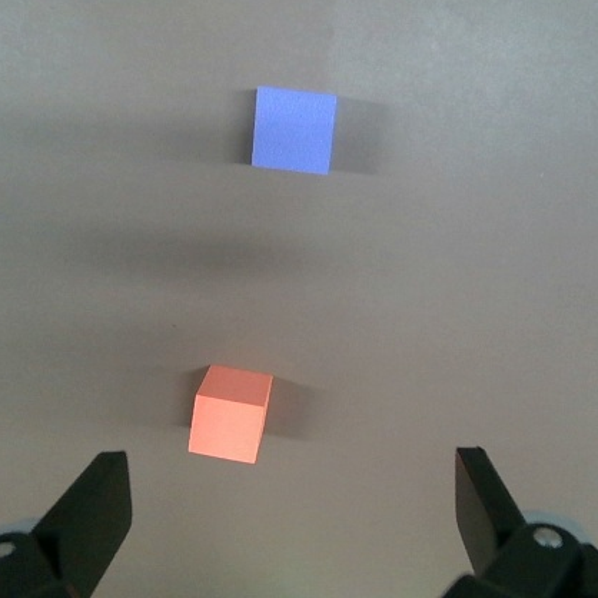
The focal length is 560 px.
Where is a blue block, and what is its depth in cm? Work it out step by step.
Location: (295, 122)
Edges: (254, 126), (332, 134)
Apparent size = √((332 − 254)² + (134 − 126)²) = 78 px
Real size ≈ 5.9 cm
Distance from the camera = focal length × real size ÷ apparent size = 560 × 5.9 ÷ 78 = 42.4 cm
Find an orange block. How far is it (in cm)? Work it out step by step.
Location: (232, 398)
Edges: (221, 456), (237, 369)
Apparent size = √((237 − 221)² + (456 − 369)²) = 88 px
Real size ≈ 8.0 cm
Distance from the camera = focal length × real size ÷ apparent size = 560 × 8.0 ÷ 88 = 50.9 cm
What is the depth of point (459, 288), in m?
0.509
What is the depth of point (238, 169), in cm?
48.5
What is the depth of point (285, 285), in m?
0.513
